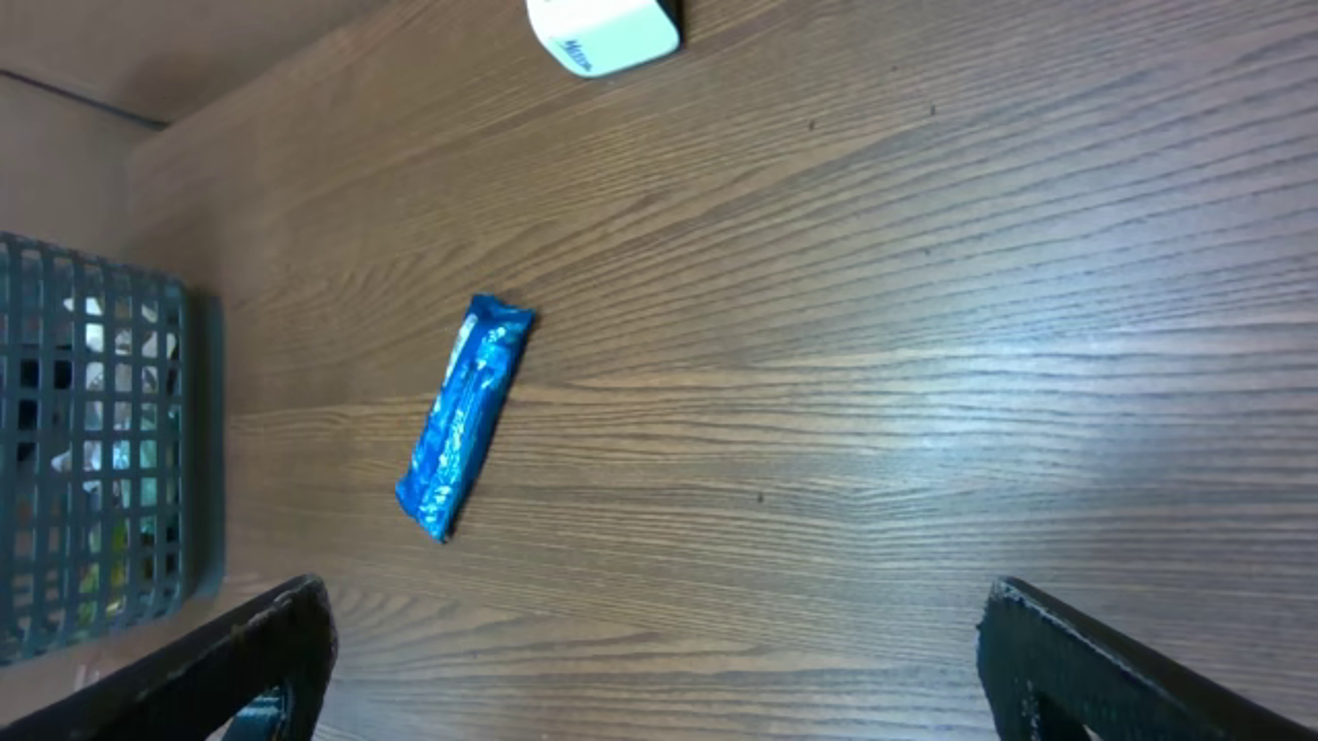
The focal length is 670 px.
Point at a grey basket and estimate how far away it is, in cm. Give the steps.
Location: (103, 466)
Opposite edges: (109, 262), (109, 630)
Apparent span = 630 - 262 = 368 px
True span ≈ 34.4 cm
Distance from the camera = focal length · true span / apparent span = 670 · 34.4 / 368 = 62.6 cm
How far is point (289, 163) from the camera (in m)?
0.688
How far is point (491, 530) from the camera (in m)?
0.501
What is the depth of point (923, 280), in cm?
35.2
